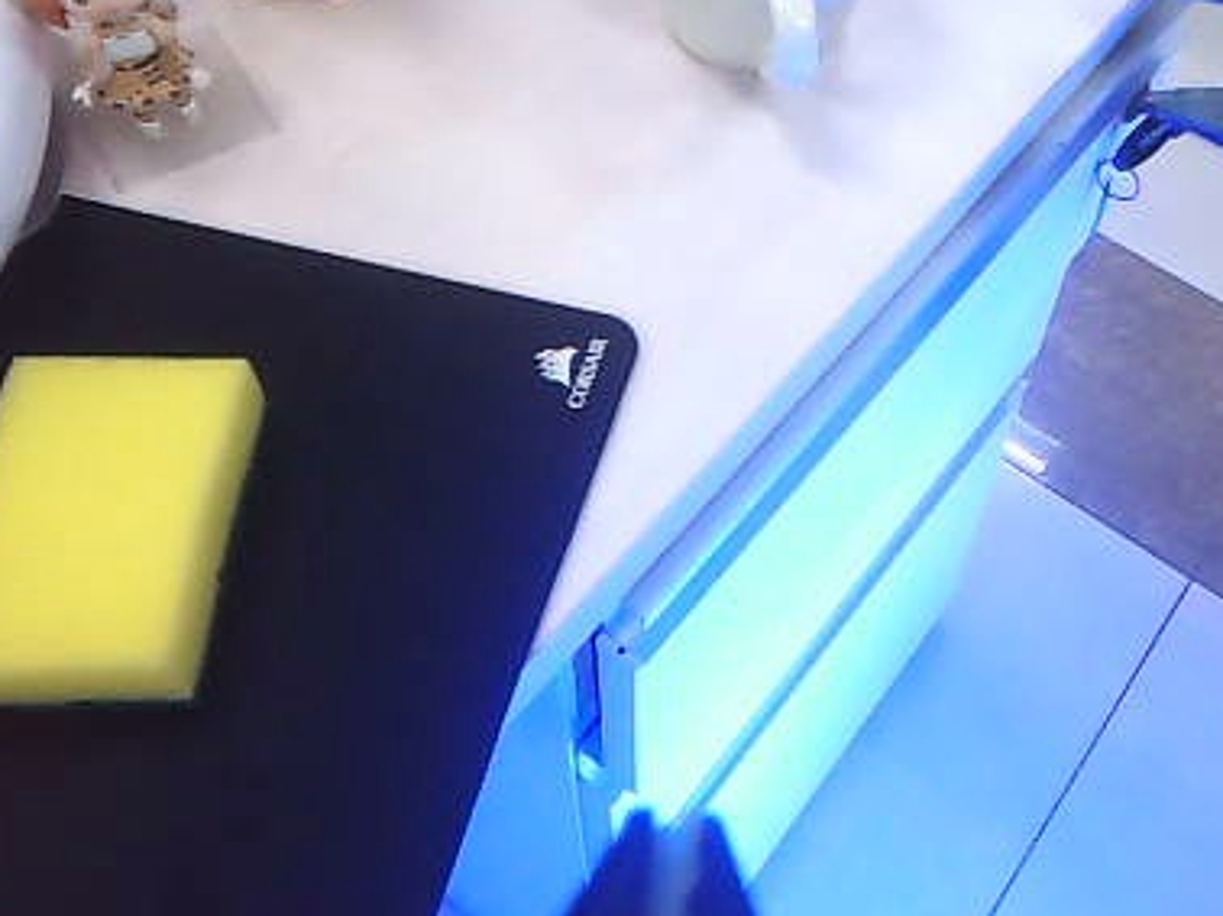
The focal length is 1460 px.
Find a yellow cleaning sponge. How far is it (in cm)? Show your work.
Position in the image: (82, 568)
Opposite edges: (43, 701), (125, 362)
Size in pixels = √((125 − 43)² + (701 − 362)²) = 349 px
Real size ≈ 10.0 cm
Distance from the camera = focal length × real size / size in pixels = 1460 × 10.0 / 349 = 41.8 cm
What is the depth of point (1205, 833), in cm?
116.0
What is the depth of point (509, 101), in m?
0.577
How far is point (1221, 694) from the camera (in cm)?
123.3
